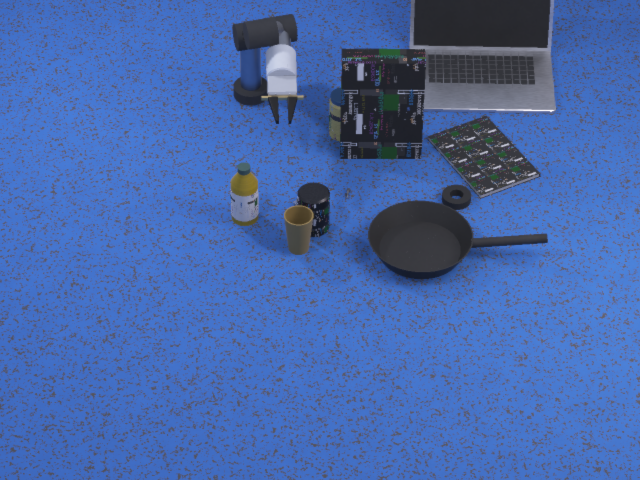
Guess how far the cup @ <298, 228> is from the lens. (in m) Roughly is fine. 4.9
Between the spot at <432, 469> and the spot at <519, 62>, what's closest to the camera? spot at <432, 469>
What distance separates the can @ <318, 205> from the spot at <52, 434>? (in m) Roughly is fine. 0.8
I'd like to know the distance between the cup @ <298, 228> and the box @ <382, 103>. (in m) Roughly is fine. 0.4
